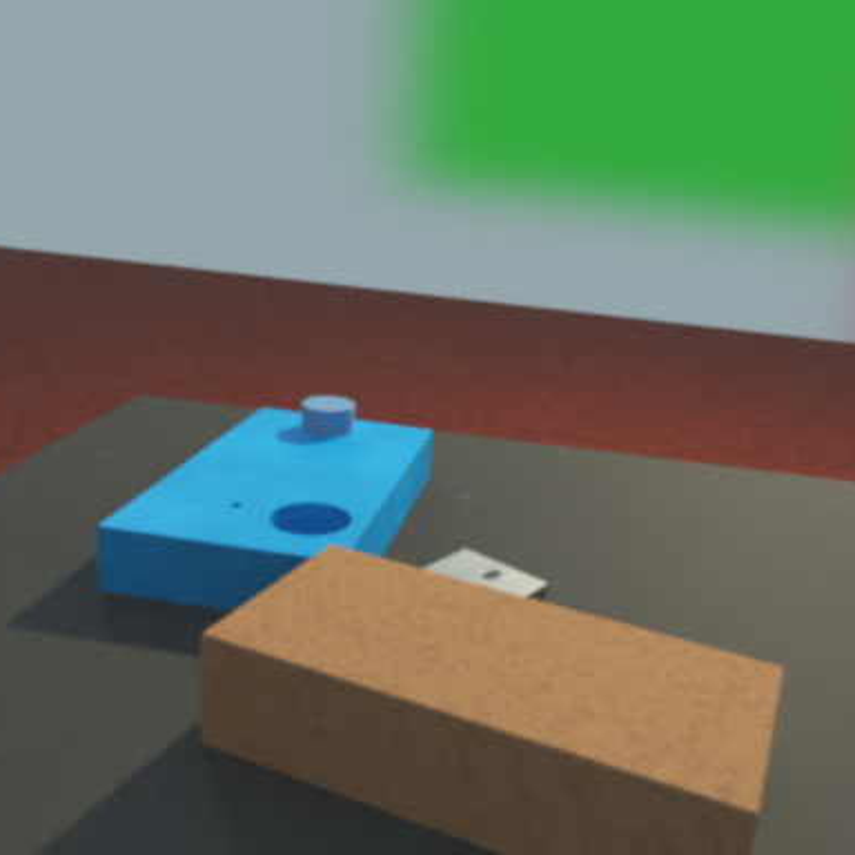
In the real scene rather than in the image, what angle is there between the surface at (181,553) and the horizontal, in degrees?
about 90 degrees

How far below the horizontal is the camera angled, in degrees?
about 18 degrees

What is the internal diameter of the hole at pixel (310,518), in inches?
about 1.7 in

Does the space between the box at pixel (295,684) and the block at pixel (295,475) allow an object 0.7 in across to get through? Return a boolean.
false

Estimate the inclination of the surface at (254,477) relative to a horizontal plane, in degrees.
about 0 degrees

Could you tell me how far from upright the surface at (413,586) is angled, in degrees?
about 90 degrees

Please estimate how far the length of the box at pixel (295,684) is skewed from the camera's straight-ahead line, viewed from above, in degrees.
about 66 degrees

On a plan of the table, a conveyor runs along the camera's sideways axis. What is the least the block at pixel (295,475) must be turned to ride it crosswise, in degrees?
about 11 degrees

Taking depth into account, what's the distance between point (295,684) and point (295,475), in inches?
about 8.6 in

